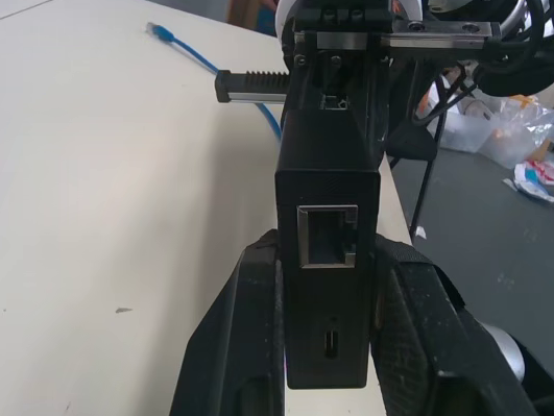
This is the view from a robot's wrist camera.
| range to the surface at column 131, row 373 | 6.7 in |
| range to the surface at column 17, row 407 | 5.9 in |
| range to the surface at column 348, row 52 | 5.5 in |
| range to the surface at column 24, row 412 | 5.9 in |
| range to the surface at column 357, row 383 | 3.7 in |
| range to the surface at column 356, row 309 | 3.4 in |
